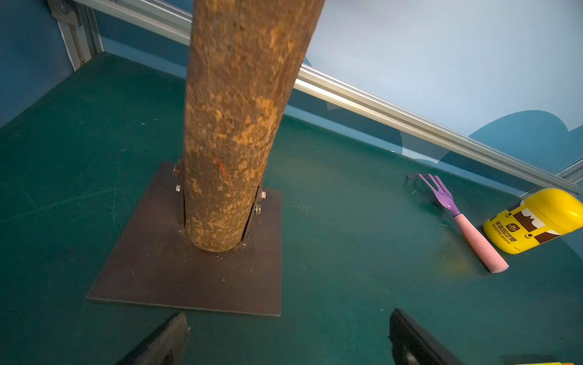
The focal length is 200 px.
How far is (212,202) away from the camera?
142 millimetres

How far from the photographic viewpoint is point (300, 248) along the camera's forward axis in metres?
0.232

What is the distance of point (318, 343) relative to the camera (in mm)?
181

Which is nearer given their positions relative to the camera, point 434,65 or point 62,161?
point 62,161

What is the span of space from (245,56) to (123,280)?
174 millimetres

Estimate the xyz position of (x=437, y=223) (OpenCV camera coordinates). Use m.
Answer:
(0.265, 0.047, 0.361)

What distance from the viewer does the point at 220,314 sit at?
0.549ft

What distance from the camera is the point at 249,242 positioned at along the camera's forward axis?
8.33 inches

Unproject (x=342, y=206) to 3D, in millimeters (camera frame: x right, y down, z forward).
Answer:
(80, 16, 299)

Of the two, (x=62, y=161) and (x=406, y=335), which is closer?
(x=406, y=335)

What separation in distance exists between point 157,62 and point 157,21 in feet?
0.270

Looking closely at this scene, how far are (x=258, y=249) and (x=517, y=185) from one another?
76.1 cm

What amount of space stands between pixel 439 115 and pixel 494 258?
0.914 ft

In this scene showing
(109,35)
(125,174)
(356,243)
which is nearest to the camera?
(125,174)

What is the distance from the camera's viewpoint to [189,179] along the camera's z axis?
0.444ft

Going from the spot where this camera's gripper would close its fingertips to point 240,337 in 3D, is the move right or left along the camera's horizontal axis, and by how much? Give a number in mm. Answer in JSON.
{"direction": "left", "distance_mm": 38}

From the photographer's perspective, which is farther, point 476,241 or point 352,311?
point 476,241

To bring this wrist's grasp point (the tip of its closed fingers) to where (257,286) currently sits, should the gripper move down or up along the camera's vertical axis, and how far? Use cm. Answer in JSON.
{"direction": "down", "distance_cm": 2.9}

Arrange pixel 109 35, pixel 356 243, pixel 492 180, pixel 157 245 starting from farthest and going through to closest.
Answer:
pixel 492 180
pixel 109 35
pixel 356 243
pixel 157 245

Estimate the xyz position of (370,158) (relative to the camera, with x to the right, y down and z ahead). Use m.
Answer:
(0.168, -0.069, 0.415)

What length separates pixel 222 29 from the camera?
7.7cm

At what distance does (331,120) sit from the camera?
44.0 cm

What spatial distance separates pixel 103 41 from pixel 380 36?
1.447 feet

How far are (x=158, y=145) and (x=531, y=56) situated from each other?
0.627 m

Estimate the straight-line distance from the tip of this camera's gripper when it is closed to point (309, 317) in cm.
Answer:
11.3

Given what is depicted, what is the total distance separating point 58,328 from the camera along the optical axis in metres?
0.132

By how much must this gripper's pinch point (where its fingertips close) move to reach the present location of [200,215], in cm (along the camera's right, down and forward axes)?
(-6.7, -3.6, 5.9)
